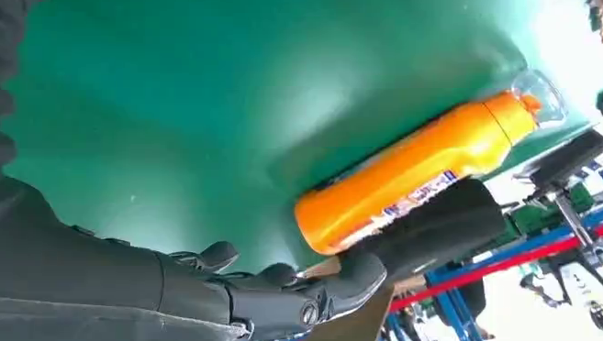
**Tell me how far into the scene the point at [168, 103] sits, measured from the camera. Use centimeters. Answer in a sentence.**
By my estimate, the point at [168, 103] is 26.0cm from the camera.

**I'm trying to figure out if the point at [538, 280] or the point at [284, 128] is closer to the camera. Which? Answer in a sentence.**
Of the two, the point at [538, 280] and the point at [284, 128], the one nearest the camera is the point at [284, 128].

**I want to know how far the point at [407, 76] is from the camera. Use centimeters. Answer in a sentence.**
The photo places the point at [407, 76] at a depth of 33.8cm.

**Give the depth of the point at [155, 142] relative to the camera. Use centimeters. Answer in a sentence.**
The distance between the lens and the point at [155, 142] is 29.0cm.

